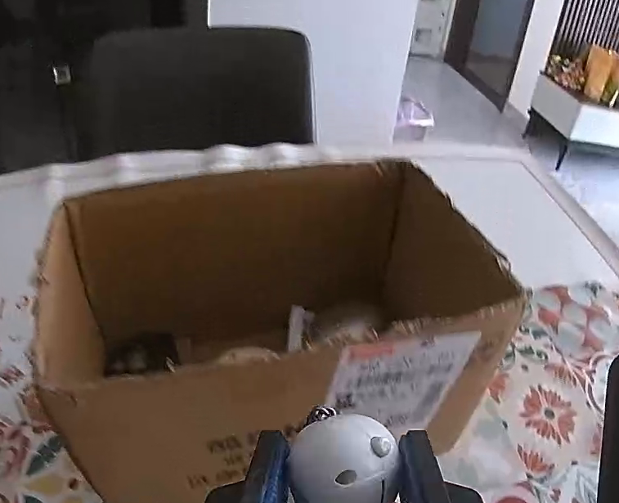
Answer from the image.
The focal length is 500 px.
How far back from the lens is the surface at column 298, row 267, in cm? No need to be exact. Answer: 37 centimeters.
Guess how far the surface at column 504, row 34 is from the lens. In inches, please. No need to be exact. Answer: 132 inches.
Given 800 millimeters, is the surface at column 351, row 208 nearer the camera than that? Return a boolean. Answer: True
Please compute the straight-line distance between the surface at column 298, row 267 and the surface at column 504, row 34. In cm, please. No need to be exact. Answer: 370 centimeters.
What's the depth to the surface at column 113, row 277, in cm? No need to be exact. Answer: 33 centimeters.
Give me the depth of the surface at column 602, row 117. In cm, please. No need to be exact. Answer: 214 centimeters.
